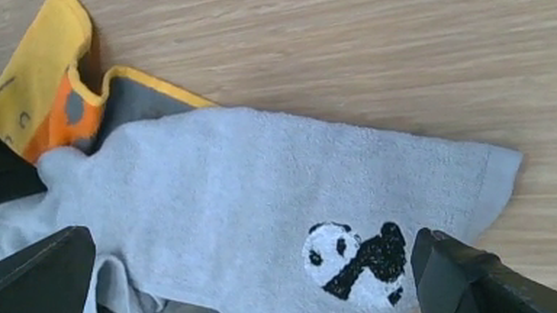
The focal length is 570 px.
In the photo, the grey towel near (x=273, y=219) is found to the right of the gripper.
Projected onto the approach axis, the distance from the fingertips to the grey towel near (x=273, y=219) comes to 12 centimeters.
